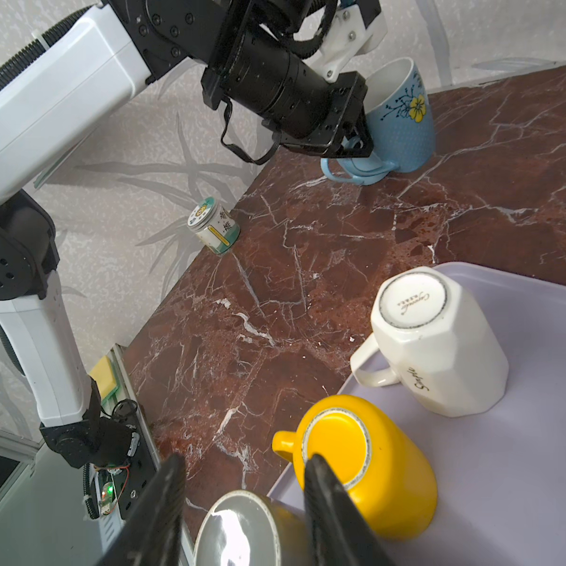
### Should someone behind the camera, looking the same way, grab the white mug at (432, 348) with their left or right hand to avoid reaching across their body?
right

### Sweeping your eyes across this photo in one direction, from which side, right or left, should you start so that the base-up grey mug at (250, 531) is seen before the white mug at (432, 348)?
left

### In a y-up frame laid over the photo, is the y component of the offset vector from the white mug at (432, 348) toward the base-up grey mug at (250, 531) positive or negative?
negative

